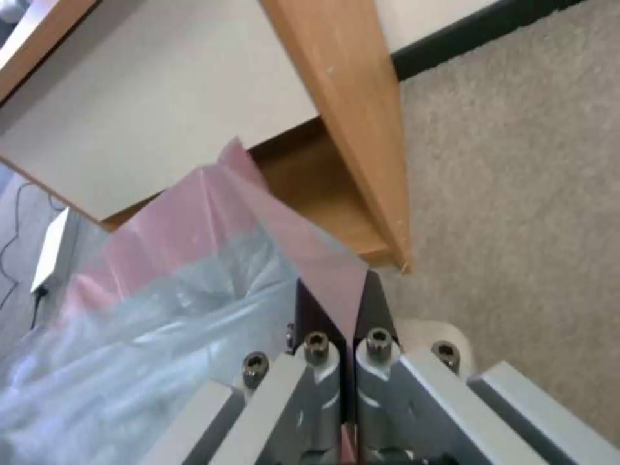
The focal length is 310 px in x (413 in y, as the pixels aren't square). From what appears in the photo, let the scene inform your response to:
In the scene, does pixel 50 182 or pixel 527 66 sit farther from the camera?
pixel 527 66

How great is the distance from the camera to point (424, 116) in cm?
58.4

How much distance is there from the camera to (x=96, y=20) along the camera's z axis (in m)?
0.253

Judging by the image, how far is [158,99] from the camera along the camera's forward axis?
0.313 m

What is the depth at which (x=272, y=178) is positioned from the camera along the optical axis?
629 millimetres

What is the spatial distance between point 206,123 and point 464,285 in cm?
37.9

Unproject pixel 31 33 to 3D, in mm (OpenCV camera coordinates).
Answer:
(-226, -120, 251)

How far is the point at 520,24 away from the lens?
55.4cm

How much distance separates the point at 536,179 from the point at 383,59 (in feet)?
0.922

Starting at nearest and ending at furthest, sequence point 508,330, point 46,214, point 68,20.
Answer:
point 68,20 → point 508,330 → point 46,214

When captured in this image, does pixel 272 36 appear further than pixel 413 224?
No

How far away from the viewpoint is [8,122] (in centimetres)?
33.5

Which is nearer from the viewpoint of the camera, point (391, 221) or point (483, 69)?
point (391, 221)

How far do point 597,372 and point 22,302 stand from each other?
1.673 m

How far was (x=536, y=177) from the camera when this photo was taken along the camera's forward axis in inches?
17.90

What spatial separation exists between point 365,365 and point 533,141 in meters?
0.519

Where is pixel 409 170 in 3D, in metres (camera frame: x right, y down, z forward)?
(0.175, -0.084, 0.561)

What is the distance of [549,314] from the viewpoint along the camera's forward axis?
1.280 ft

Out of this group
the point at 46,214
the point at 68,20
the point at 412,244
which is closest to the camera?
the point at 68,20

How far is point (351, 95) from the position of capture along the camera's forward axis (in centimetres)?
36.5

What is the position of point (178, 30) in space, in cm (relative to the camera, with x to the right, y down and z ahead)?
(-11.1, -12.7, 26.0)

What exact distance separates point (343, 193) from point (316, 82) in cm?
24.8

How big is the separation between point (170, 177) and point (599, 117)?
23.41 inches
